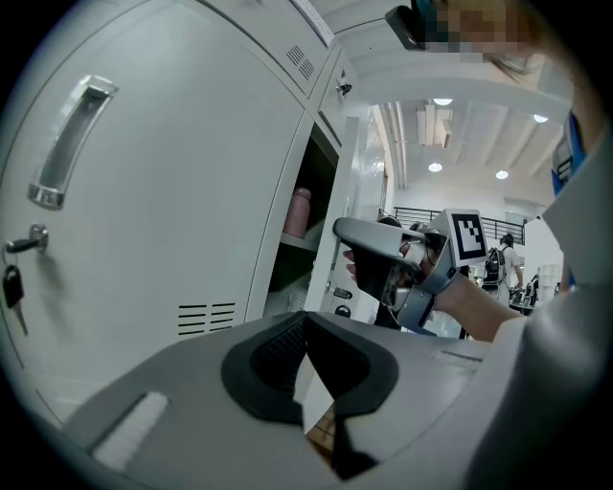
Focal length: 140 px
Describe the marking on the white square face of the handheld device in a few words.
A black-and-white fiducial marker pattern
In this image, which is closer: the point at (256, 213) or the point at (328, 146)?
Going with the point at (256, 213).
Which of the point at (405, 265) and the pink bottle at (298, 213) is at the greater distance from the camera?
the pink bottle at (298, 213)
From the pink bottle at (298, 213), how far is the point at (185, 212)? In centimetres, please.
~27.2 cm
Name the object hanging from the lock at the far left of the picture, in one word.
Key
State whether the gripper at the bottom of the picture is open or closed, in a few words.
It's slightly open
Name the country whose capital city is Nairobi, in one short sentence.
Nairobi is the capital of Kenya.
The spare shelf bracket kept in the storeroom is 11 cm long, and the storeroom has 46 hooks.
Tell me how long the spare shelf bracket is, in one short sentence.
The spare shelf bracket is 11 cm long.
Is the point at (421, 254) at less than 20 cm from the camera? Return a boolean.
True
